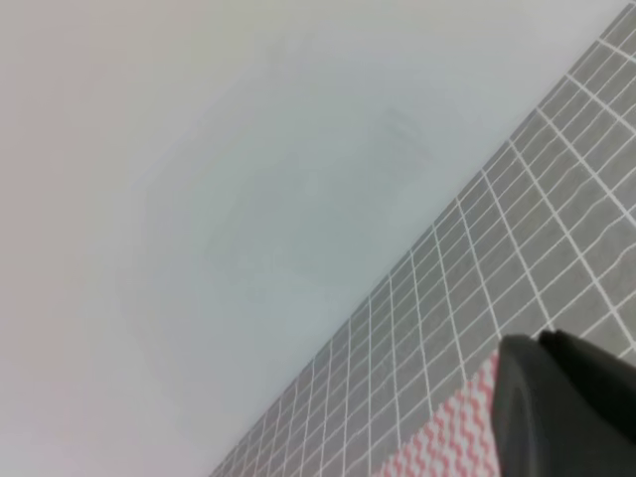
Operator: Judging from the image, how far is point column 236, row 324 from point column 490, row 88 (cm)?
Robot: The distance is about 46.5 cm.
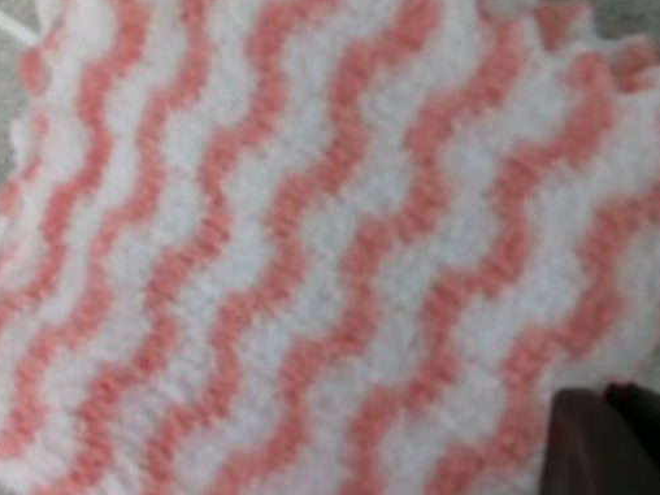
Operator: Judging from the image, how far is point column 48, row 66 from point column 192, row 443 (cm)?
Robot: The distance is about 7.7 cm.
